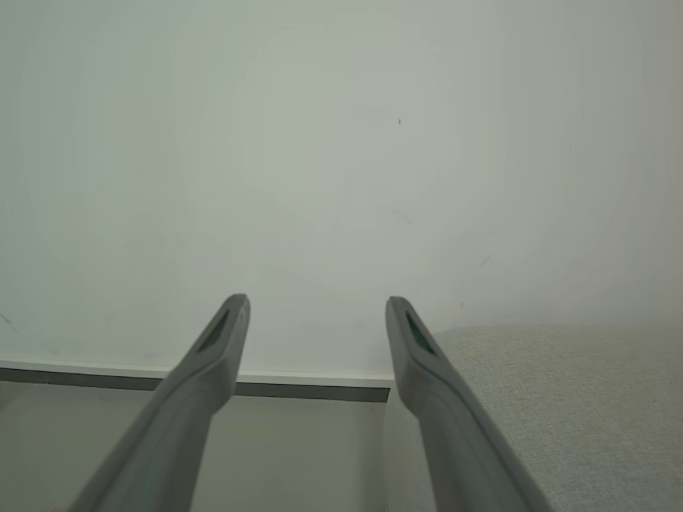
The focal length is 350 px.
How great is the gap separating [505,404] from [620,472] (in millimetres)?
97

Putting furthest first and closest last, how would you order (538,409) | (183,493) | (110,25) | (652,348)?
(110,25), (652,348), (538,409), (183,493)

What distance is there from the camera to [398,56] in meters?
0.568

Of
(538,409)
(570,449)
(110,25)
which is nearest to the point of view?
(570,449)

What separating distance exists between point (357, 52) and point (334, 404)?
694 millimetres

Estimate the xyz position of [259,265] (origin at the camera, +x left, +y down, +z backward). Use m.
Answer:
(0.165, 0.019, -0.685)

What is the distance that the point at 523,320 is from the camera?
2.328ft

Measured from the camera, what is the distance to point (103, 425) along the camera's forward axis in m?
0.683

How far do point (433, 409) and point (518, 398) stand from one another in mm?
312

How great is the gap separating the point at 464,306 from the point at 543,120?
1.147ft

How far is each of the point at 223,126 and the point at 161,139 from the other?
0.382ft

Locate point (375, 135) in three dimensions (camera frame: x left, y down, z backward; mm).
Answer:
(-55, -202, -605)

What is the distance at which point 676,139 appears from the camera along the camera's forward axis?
1.946ft

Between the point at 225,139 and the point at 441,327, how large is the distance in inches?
21.71

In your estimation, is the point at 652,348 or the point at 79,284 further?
the point at 79,284

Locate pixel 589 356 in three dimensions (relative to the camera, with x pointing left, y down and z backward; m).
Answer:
(-0.264, 0.107, -0.370)

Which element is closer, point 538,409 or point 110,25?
point 538,409

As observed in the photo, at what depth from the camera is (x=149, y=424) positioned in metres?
0.062

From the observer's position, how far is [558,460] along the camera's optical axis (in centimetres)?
26.2

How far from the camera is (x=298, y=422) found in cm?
72.2

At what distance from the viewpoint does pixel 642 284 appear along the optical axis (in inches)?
26.75

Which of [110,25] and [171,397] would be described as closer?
[171,397]

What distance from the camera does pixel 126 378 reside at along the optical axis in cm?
77.5
